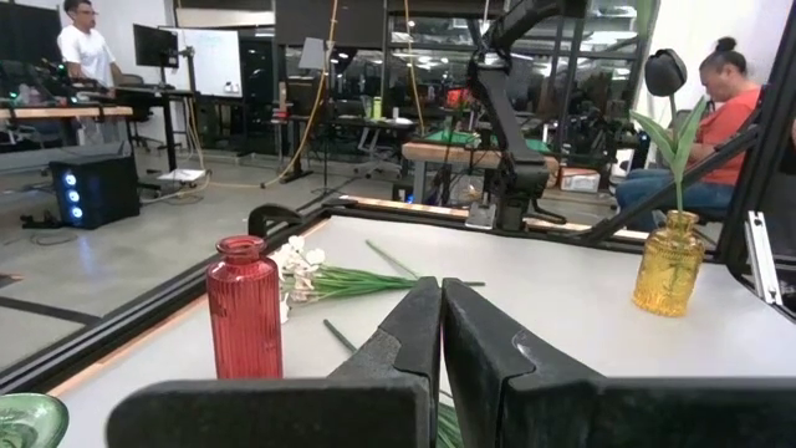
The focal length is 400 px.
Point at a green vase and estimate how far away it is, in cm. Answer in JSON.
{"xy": [34, 415], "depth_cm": 13.8}
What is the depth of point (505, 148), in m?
0.740
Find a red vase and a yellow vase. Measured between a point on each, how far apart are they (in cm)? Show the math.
Red vase: at (244, 275), depth ≈ 28.8 cm
Yellow vase: at (673, 247), depth ≈ 49.3 cm
Gap in the image plane ≈ 44.8 cm
Depth gap = 49.3 - 28.8 = 20.5 cm
Total distance = √(gap in the image plane² + depth gap²) = √(44.8² + 20.5²) = 49.3 cm
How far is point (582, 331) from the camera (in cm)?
46.1
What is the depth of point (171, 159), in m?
4.306
